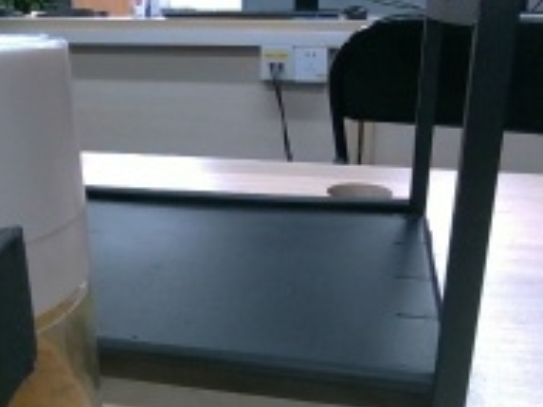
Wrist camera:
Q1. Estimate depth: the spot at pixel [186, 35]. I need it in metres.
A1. 1.634

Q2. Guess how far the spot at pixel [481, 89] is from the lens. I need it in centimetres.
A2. 16.0

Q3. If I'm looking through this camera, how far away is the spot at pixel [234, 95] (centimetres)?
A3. 166.0

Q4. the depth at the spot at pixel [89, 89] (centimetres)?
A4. 174.2

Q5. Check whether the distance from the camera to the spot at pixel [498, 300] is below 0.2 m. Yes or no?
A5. No

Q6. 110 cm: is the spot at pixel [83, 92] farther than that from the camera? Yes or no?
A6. Yes

